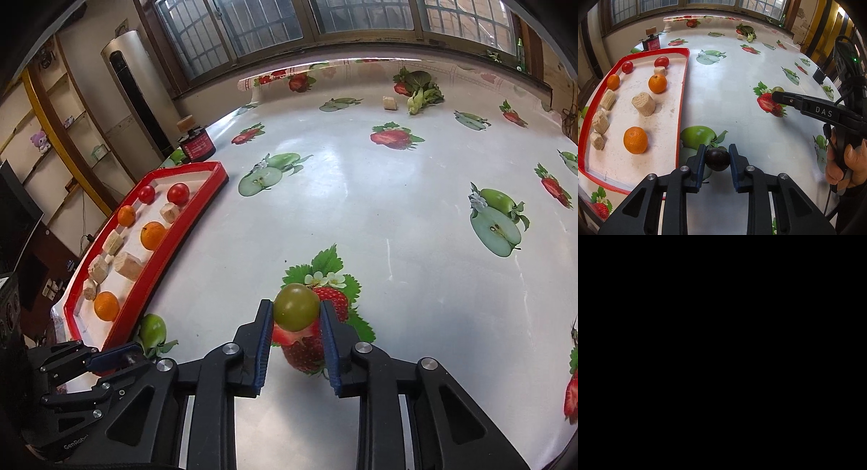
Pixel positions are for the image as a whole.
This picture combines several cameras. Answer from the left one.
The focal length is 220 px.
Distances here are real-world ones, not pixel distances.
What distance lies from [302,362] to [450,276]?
12.0 cm

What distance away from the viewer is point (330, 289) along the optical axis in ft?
0.507

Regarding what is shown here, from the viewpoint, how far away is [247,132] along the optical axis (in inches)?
15.67

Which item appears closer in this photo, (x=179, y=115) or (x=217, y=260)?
(x=217, y=260)

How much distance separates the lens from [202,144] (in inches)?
13.70

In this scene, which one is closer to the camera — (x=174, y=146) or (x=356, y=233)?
(x=356, y=233)

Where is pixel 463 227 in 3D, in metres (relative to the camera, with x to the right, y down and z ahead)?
(0.143, -0.018, 0.149)

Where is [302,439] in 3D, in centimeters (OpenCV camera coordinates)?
(0.5, 11.4, 9.7)

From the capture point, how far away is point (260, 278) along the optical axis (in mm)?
177

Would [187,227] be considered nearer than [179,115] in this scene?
Yes

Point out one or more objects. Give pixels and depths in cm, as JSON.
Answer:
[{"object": "green tomato", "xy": [297, 306], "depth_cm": 11.4}]

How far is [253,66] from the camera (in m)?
1.089

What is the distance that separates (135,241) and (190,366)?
0.289 metres

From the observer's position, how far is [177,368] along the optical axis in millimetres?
65

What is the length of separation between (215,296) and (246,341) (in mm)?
104

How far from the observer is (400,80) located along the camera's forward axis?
35.1 cm

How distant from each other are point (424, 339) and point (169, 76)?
7.650 feet

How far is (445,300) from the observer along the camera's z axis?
0.123m
